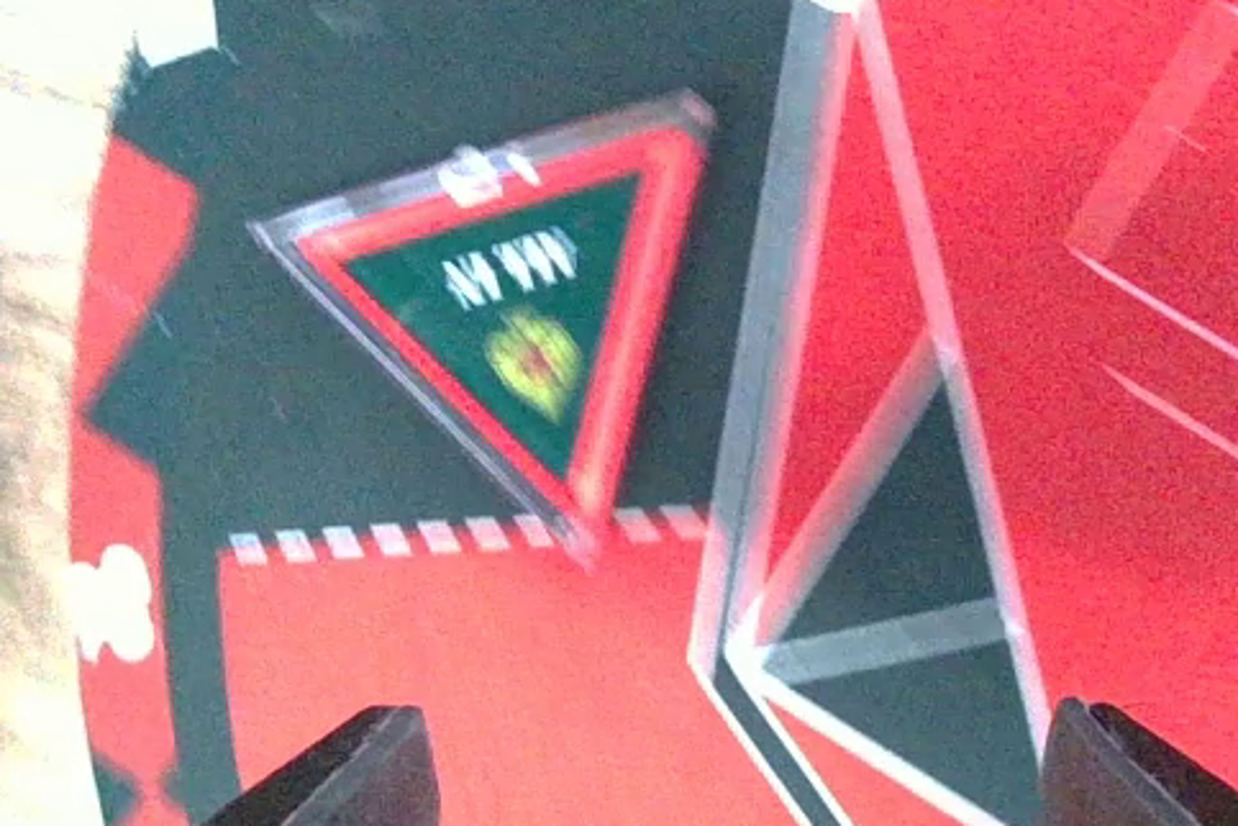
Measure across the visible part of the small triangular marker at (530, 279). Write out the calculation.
Actual span ≈ 6.3 cm
Opposite edges: (414, 396), (704, 106)
Apparent span = √((704 - 414)² + (396 - 106)²) = 410 px
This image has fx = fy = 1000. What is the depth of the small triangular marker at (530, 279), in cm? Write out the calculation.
Depth = focal length × actual span / apparent span = 1000 × 6.3 / 410 = 15.4 cm
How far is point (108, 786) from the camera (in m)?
0.156
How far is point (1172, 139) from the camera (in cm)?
15.1
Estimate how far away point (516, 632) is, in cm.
15.4
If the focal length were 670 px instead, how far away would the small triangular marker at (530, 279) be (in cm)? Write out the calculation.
Depth = focal length × actual span / apparent span = 670 × 6.3 / 410 = 10.3 cm
